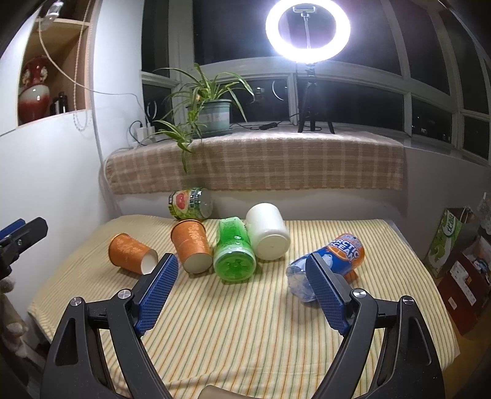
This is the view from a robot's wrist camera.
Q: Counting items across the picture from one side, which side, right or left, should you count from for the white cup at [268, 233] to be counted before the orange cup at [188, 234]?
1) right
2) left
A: 1) right
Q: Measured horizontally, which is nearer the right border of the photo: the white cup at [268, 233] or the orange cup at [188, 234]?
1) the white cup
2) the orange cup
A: 1) the white cup
